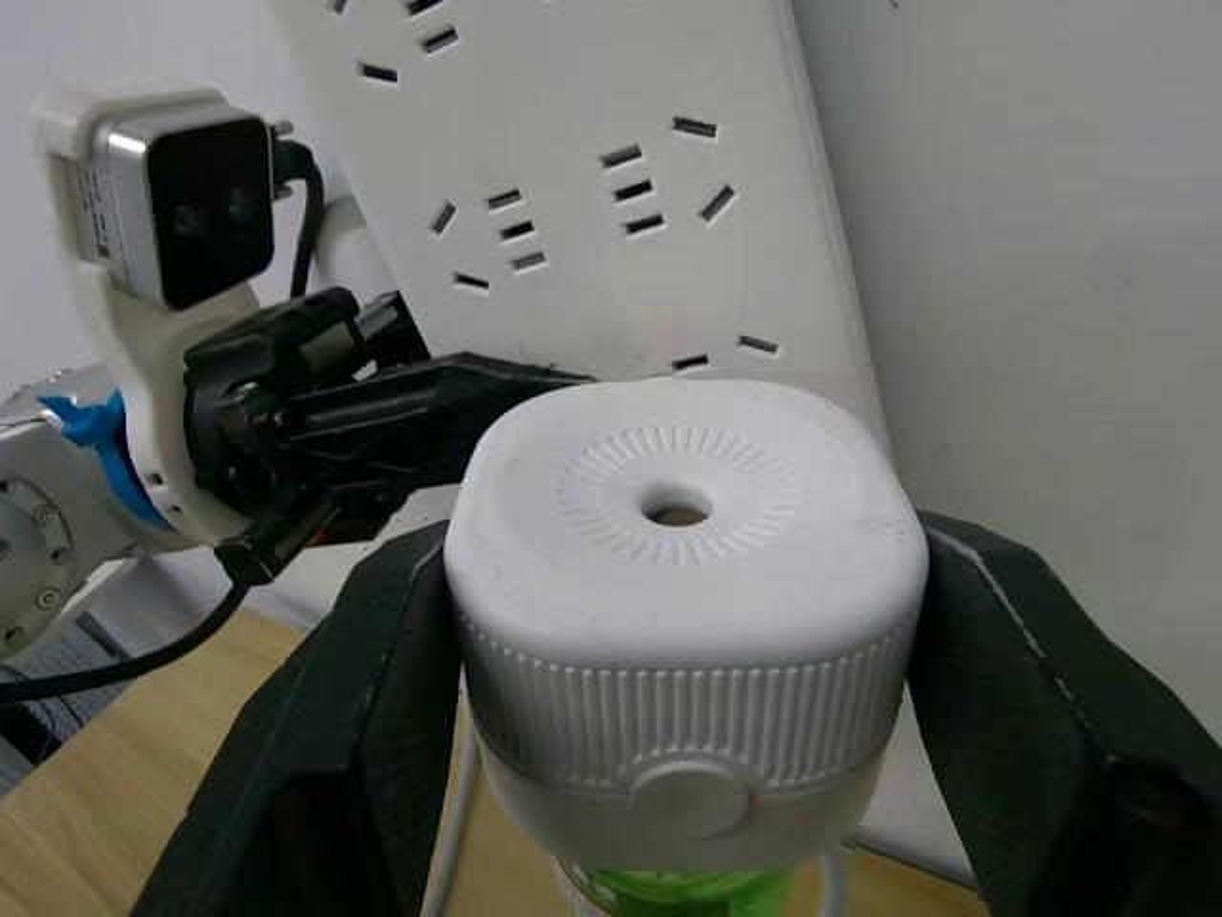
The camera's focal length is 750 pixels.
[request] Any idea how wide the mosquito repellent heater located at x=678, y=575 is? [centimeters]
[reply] 4.9 centimeters
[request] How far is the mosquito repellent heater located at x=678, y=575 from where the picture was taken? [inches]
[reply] 3.1 inches
